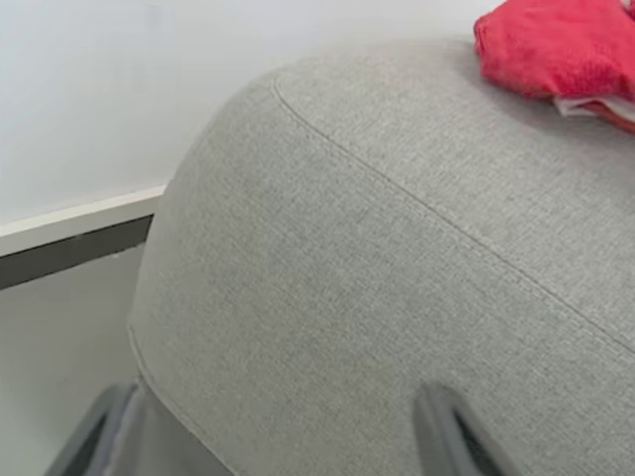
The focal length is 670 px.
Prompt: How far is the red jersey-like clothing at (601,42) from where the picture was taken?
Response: approx. 384 mm

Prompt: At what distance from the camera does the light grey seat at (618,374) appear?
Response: approx. 293 mm

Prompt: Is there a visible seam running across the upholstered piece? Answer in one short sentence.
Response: Yes, a seam runs diagonally across it.

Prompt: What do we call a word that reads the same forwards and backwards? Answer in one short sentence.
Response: It is called a palindrome.

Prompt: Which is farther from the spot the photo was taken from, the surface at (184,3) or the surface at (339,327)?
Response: the surface at (184,3)

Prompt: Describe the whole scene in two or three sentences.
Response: A rounded, fabric-covered piece of furniture fills much of the view, with some bunched-up cloth on top at the right. Behind it are a pale wall with a baseboard and a plain floor. Two blurry dark gripper fingers show at the bottom edge.

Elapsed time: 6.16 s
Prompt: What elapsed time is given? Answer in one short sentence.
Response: The elapsed time given is 6.16 s.

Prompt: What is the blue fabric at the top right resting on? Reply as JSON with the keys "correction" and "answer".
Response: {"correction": "The fabric is red, not blue.", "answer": "It is resting on a rounded grey upholstered surface."}

